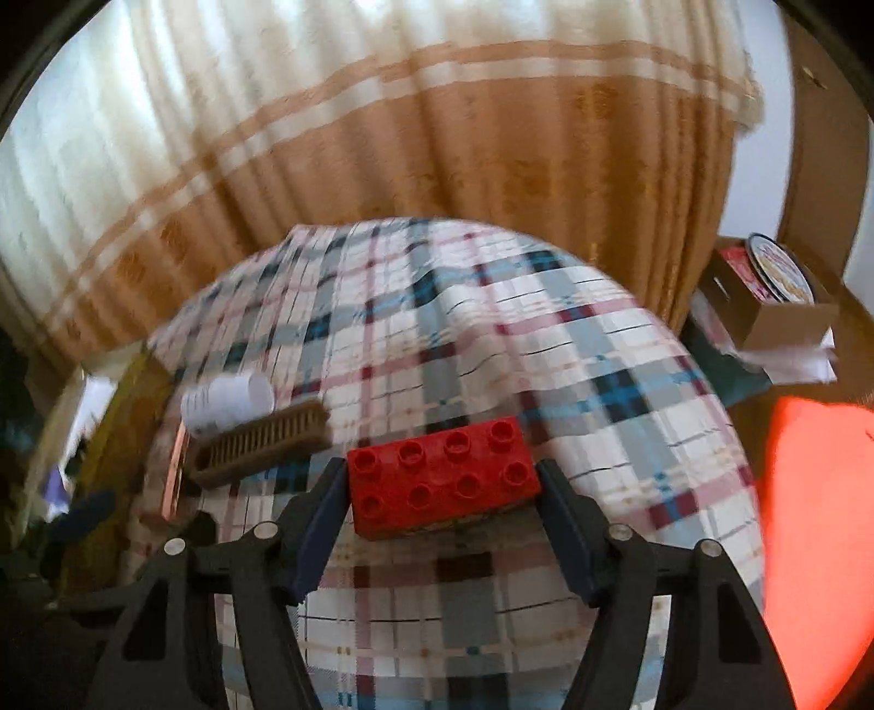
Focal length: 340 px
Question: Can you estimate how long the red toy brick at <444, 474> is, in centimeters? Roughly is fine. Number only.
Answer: 6

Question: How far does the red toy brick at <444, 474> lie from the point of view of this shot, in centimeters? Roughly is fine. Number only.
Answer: 10

